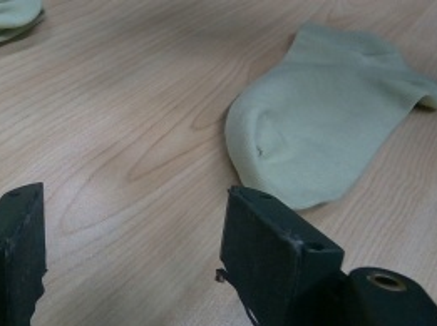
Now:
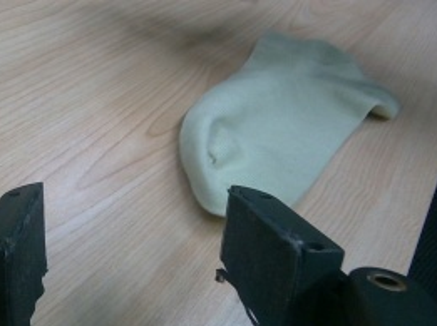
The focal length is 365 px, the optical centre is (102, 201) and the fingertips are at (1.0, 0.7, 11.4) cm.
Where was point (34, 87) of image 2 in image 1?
[79, 83]
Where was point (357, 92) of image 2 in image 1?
[402, 83]
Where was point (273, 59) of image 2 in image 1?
[314, 51]
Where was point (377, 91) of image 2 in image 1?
[423, 81]
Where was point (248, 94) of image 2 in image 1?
[291, 86]
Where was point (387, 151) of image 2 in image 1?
[436, 142]
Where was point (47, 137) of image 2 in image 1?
[96, 131]
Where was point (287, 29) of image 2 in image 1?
[326, 20]
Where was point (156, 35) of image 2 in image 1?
[194, 30]
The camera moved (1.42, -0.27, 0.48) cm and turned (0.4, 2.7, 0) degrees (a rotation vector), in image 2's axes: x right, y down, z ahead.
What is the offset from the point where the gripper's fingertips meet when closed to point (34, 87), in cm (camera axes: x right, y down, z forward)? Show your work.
Same point in image 1: (79, 83)
Lens distortion: small
Corrected for the turn = (79, 83) rotated by (-0.4, -2.7, 0) degrees = (62, 85)
Shift in x = 62 - 34 = 28 px
Pixels from centre = 62 - 102 = -40 px
Depth = (focal length × move right - pixels from centre × move ahead) / shift = (365 × 1.42 - (-40) × 0.48) / 28 = (518.3 - (-19.2)) / 28 = 537.5 / 28 = 19.2 cm
Right of the camera = (x - centre x) × depth / focal length = (34 - 102) × 19.2 / 365 = -3.6 cm
Down from the camera = (y - centre y) × depth / focal length = (87 - 201) × 19.2 / 365 = -6.0 cm
Offset = (right, down, depth) - fingertips = (-3.6, -6.0, 19.2) - (1.0, 0.7, 11.4) = (-4.6, -6.7, 7.8) cm
Between the fingers? no
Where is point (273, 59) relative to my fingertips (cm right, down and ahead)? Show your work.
Same point in image 1: (314, 51)
Lens distortion: small
Corrected for the turn = (314, 51) rotated by (-0.4, -2.7, 0) degrees = (291, 58)
Shift in x = 291 - 273 = 18 px
Pixels from centre = 291 - 102 = 189 px
Depth = (focal length × move right - pixels from centre × move ahead) / shift = (365 × 1.42 - 189 × 0.48) / 18 = (518.3 - 90.72) / 18 = 427.58 / 18 = 23.8 cm
Right of the camera = (x - centre x) × depth / focal length = (273 - 102) × 23.8 / 365 = 11.2 cm
Down from the camera = (y - centre y) × depth / focal length = (59 - 201) × 23.8 / 365 = -9.3 cm
Offset = (right, down, depth) - fingertips = (11.2, -9.3, 23.8) - (1.0, 0.7, 11.4) = (10.2, -10.0, 12.4) cm
Between the fingers? no
